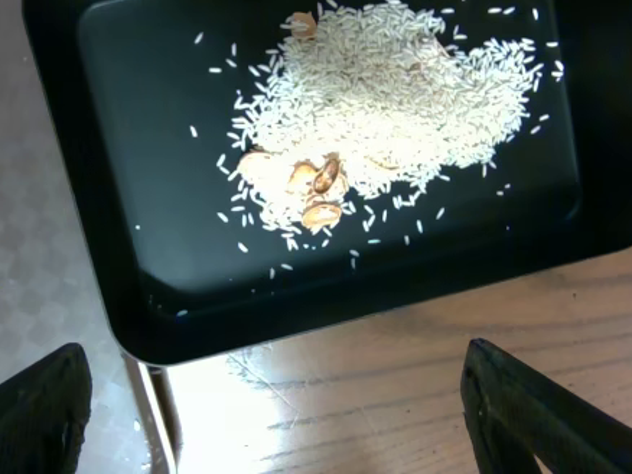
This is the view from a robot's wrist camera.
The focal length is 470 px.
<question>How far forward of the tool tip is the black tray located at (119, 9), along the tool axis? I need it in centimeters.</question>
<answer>18.2</answer>
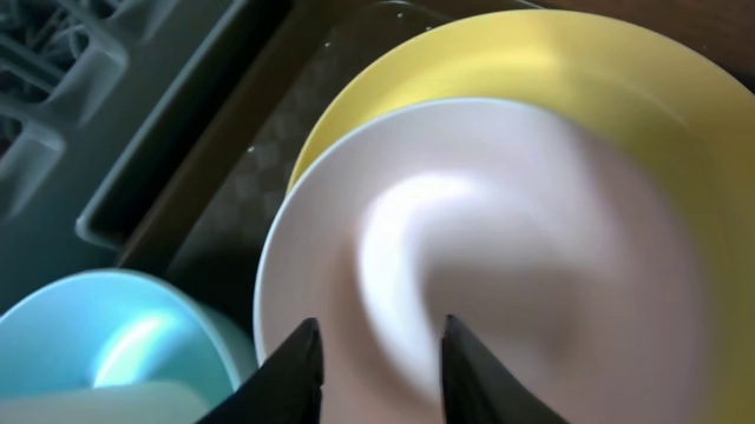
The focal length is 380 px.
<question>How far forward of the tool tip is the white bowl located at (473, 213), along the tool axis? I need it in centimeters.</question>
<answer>6.1</answer>
